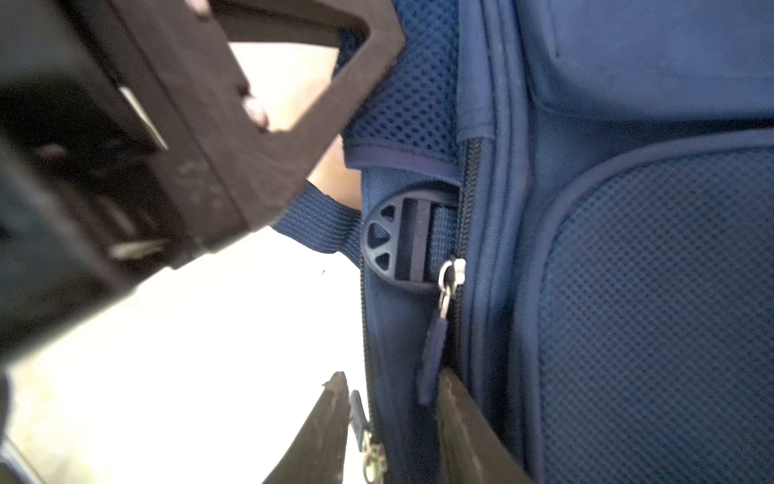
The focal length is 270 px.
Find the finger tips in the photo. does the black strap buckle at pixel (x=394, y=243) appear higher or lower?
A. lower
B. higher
B
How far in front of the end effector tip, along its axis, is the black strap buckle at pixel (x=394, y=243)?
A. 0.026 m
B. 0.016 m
A
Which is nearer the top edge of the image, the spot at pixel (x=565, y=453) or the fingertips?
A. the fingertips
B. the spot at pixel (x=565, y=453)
A
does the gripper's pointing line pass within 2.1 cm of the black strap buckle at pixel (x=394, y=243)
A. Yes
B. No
B
